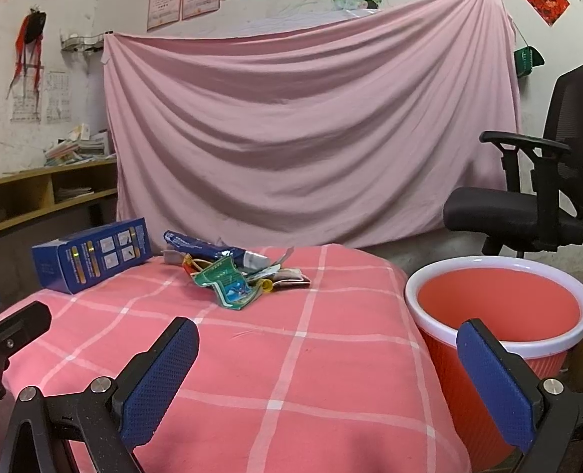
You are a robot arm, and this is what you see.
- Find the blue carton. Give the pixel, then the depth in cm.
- [89, 254], 39.3 cm
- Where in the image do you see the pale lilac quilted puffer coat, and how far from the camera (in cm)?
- I can't spot any pale lilac quilted puffer coat.
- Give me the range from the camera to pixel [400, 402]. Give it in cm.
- Estimated at 17.4 cm.
